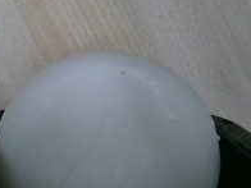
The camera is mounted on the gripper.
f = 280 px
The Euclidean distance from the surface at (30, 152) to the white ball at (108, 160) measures two centimetres.
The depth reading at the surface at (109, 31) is eleven centimetres.
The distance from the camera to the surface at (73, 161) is seven centimetres.
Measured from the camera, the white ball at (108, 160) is seven centimetres away.
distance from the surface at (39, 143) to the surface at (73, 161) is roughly one centimetre
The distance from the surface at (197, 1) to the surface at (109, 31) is three centimetres.
